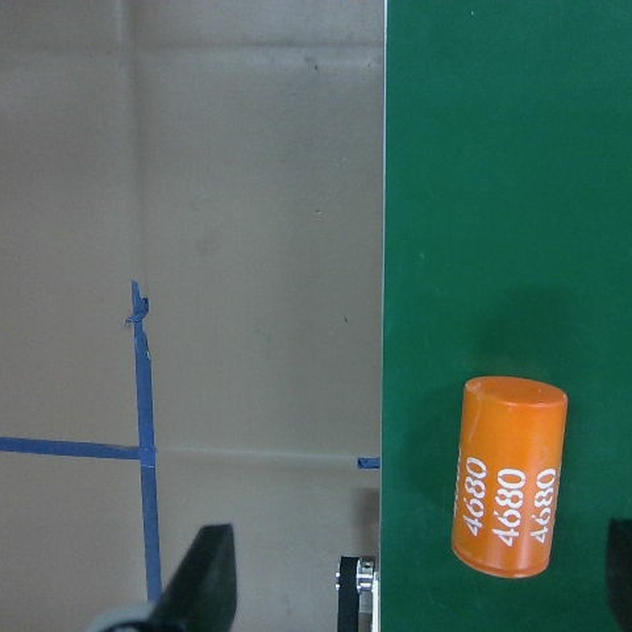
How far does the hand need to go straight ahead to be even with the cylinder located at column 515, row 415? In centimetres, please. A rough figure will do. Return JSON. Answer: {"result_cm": 10}
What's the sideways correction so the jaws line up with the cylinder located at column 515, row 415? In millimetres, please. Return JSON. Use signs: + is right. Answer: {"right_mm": 48}
